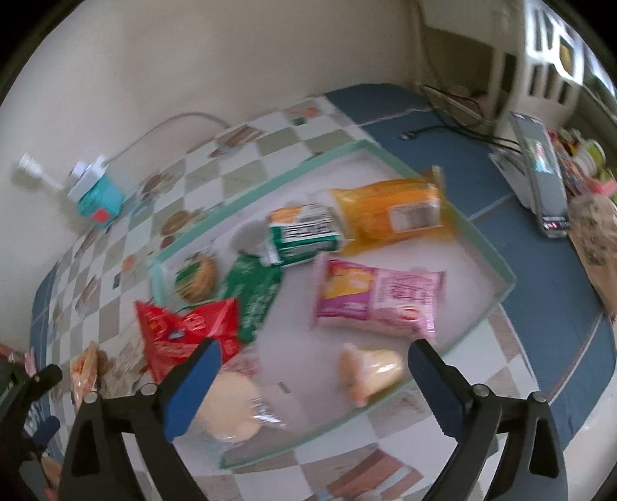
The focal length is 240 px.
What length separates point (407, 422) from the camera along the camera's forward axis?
15.0 cm

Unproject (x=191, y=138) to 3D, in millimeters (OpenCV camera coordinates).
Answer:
(-245, -268, 378)

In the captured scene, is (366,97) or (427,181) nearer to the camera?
(427,181)

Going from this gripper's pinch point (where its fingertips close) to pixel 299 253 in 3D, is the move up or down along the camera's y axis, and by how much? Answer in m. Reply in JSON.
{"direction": "up", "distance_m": 0.052}

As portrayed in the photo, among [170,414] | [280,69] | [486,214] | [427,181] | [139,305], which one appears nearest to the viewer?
[170,414]

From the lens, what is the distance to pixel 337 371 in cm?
17.8

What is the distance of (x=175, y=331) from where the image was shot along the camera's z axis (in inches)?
5.64

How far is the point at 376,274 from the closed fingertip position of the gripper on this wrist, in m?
0.069

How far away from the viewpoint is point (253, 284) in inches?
7.70

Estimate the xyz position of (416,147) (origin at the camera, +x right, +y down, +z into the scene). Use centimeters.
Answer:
(14.4, -17.3, 27.5)

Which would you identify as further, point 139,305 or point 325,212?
point 325,212

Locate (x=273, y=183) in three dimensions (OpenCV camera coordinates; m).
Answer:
(-0.043, -0.098, 0.250)

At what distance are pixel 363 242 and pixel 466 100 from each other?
0.491 meters

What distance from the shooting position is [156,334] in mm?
144

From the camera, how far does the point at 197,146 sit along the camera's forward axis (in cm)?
38.3

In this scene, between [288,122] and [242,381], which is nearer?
[242,381]

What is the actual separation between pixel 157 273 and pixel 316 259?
0.179 m

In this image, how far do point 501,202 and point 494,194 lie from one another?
0.047 feet

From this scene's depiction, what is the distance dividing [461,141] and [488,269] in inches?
9.01

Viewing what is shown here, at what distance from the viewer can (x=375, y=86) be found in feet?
1.267

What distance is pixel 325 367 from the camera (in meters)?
0.181

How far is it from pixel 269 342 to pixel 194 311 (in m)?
0.071

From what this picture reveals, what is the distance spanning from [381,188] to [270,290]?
5.13 inches

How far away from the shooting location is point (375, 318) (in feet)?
0.517

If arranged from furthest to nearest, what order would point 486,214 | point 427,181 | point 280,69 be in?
point 280,69 → point 486,214 → point 427,181

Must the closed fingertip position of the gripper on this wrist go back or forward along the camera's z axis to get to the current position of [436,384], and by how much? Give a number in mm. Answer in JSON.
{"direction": "back", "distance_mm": 54}

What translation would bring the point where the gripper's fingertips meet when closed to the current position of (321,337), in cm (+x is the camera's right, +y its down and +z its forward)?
(0.6, 1.7, 6.3)
